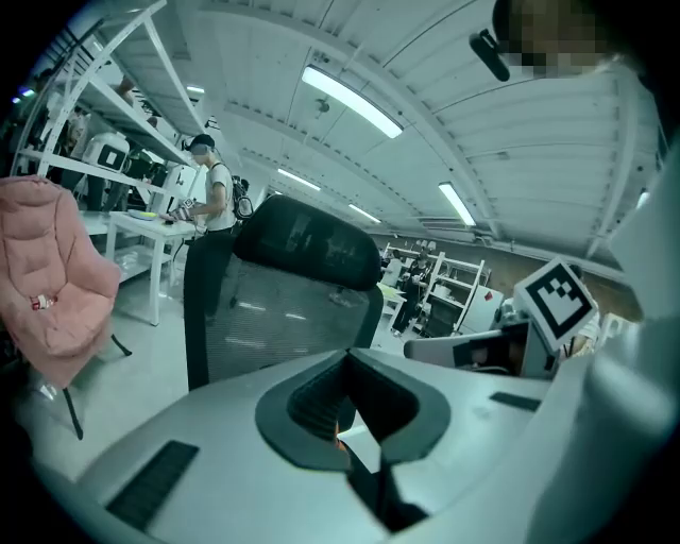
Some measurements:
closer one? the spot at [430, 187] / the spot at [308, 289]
the spot at [308, 289]
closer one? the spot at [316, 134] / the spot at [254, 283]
the spot at [254, 283]
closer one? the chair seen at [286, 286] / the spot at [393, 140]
the chair seen at [286, 286]
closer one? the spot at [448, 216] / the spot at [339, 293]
the spot at [339, 293]
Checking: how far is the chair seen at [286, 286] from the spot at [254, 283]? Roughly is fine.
roughly 8 centimetres
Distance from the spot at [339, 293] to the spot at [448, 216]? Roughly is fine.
roughly 412 centimetres
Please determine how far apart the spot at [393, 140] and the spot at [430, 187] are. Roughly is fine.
roughly 124 centimetres
